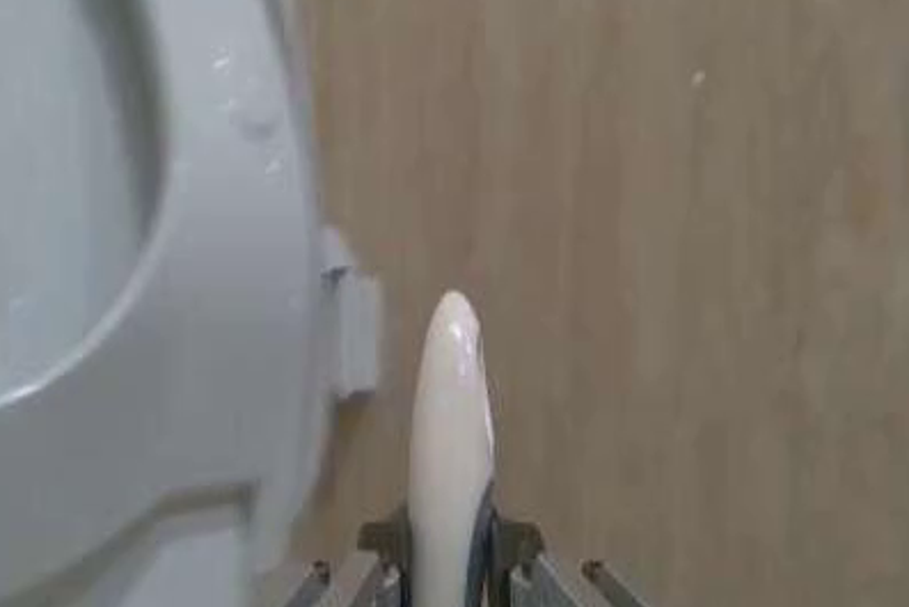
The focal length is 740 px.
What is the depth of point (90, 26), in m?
0.394
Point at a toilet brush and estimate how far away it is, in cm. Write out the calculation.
Pixel: (452, 427)
Opposite edges: (411, 458), (495, 464)
Apparent size = sqrt((495 - 411)^2 + (464 - 458)^2) = 84 px
Physical size: about 2.2 cm
Distance = focal length * physical size / apparent size = 740 * 2.2 / 84 = 19.4 cm
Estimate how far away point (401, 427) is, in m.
0.754
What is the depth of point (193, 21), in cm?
38.0
